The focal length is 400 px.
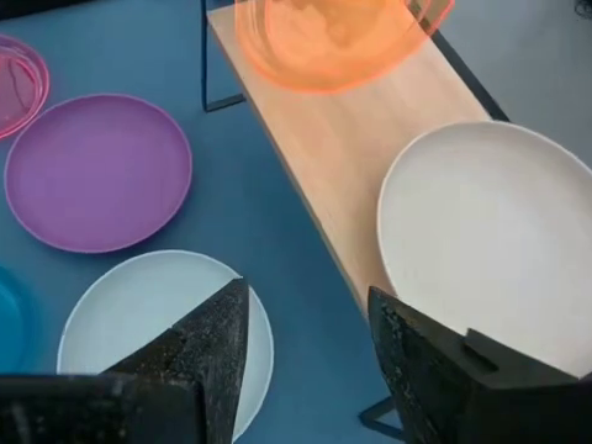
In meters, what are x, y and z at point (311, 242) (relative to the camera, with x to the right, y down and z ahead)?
(0.016, 0.023, 0.460)

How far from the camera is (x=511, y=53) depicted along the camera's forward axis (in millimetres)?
1678

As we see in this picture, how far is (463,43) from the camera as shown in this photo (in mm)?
1646

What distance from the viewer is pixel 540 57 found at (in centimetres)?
169.8

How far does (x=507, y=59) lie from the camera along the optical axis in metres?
1.658

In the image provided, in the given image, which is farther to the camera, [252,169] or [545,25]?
[545,25]

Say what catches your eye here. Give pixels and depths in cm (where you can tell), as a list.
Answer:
- white plate (151,328)
- beige plate (511,234): 33.1 cm

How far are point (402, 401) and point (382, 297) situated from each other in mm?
22

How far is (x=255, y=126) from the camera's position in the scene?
0.504 meters

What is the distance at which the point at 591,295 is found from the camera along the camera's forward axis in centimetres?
30.4

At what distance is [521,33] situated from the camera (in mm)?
1736

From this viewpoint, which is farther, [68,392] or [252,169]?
[252,169]

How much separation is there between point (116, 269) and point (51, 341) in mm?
92

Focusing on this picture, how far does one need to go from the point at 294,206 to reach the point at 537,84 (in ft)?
5.194

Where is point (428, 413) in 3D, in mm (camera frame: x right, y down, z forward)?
(24, 35, 75)

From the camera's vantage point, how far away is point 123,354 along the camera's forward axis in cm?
37.1

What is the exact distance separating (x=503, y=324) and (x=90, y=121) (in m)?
0.458

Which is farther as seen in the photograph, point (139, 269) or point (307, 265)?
point (307, 265)
